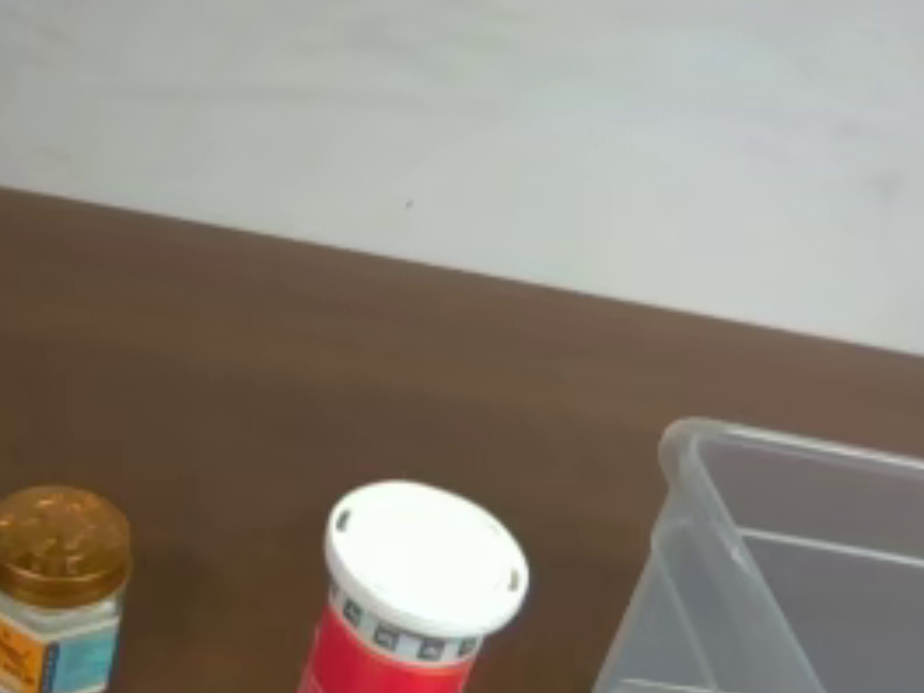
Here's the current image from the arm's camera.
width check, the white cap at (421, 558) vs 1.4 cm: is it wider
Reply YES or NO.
YES
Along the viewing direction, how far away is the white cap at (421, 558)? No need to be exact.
about 18 cm
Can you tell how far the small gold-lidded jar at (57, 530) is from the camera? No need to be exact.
about 30 cm
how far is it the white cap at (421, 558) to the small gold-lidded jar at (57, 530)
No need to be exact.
about 15 cm
